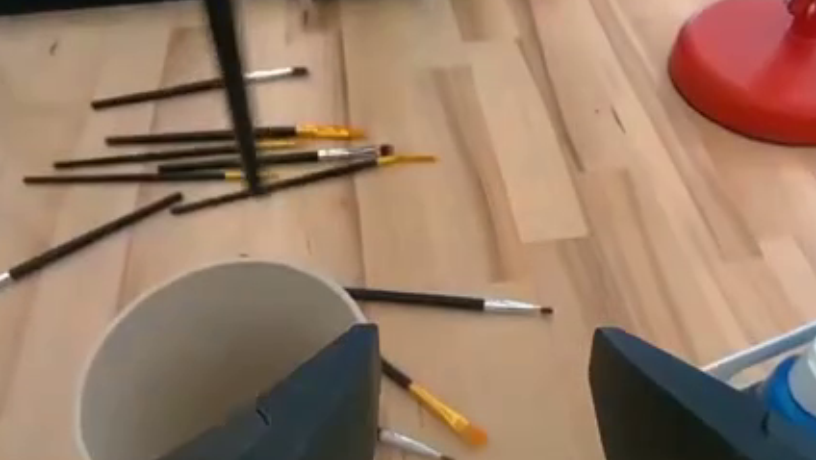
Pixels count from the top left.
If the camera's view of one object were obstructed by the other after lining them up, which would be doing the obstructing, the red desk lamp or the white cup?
the white cup
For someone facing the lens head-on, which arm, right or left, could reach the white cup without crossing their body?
right
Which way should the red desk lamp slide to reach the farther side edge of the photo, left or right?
left
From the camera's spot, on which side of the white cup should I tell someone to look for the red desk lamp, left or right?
right
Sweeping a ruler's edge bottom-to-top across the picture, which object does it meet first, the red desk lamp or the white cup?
the white cup
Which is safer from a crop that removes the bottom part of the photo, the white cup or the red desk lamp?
the red desk lamp
